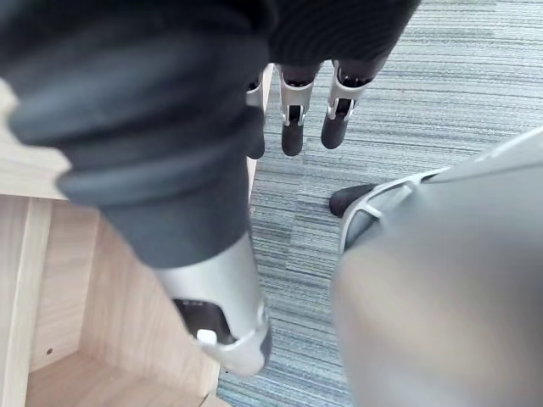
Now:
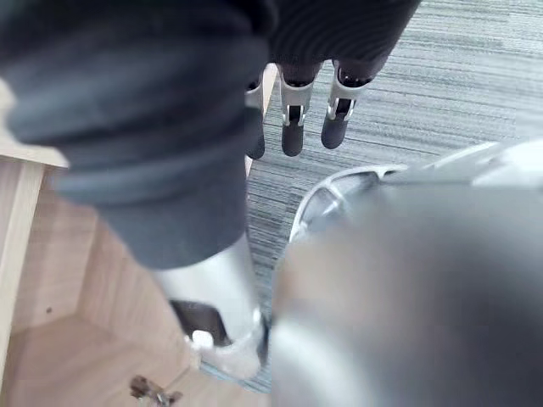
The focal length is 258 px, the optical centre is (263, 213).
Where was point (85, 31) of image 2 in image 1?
on the gripper
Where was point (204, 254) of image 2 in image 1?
on the gripper
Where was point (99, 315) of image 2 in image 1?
[105, 351]
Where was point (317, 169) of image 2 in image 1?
[323, 173]
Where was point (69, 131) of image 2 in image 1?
on the gripper
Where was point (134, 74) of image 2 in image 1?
on the gripper
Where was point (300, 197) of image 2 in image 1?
[309, 203]
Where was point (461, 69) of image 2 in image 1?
[456, 61]
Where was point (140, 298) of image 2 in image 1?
[149, 327]
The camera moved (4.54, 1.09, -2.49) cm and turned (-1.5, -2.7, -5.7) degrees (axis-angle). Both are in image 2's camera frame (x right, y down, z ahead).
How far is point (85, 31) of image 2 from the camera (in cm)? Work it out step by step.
In image 1: it moves with the camera, so can't triangulate
Depth ≈ 3.3 cm
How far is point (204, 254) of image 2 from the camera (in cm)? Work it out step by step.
In image 1: it moves with the camera, so can't triangulate
Depth ≈ 5.3 cm
